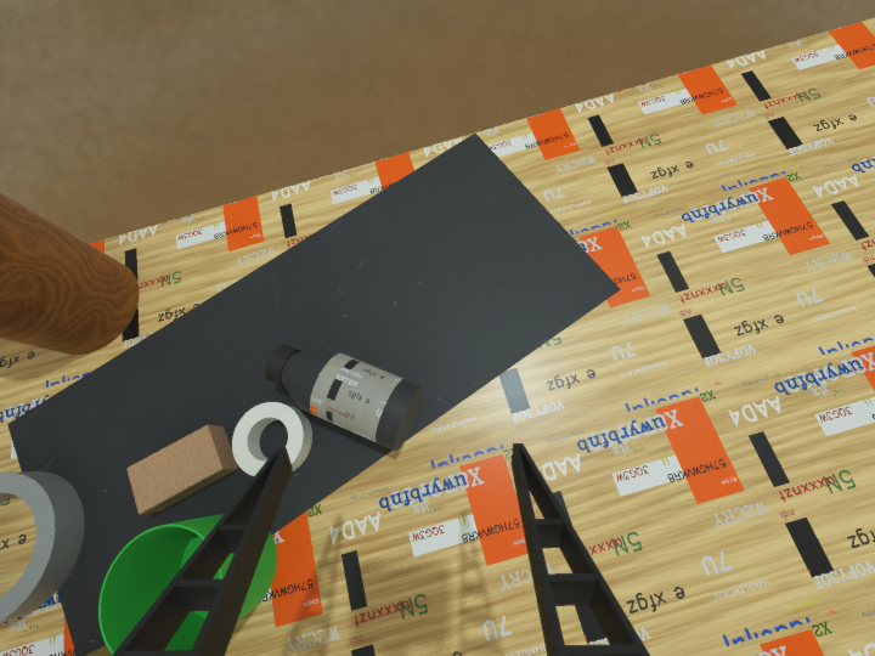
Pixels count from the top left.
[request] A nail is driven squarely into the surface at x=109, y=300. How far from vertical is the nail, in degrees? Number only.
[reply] 88
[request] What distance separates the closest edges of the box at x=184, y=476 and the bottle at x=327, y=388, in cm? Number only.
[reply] 5.7
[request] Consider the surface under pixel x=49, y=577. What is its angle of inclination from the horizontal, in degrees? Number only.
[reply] 90
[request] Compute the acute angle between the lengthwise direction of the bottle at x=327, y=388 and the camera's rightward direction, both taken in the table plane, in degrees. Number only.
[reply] 23
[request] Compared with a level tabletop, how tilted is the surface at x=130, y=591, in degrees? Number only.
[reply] 89
